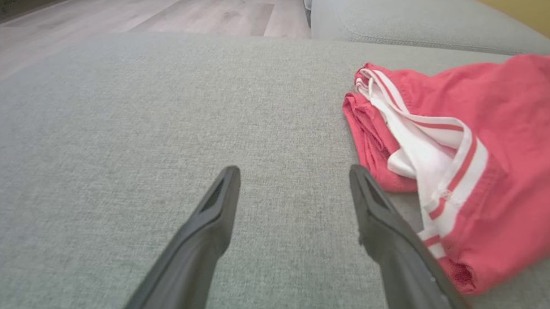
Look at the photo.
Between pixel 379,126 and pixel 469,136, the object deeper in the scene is pixel 379,126.
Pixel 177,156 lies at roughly 19 centimeters from the camera.
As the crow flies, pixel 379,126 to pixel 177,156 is 14 centimeters.
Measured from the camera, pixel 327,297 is 13 centimeters away.
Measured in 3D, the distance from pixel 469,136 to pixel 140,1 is 239 centimeters.
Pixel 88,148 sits 19 centimeters from the camera.
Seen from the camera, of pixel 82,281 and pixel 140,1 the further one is pixel 140,1.
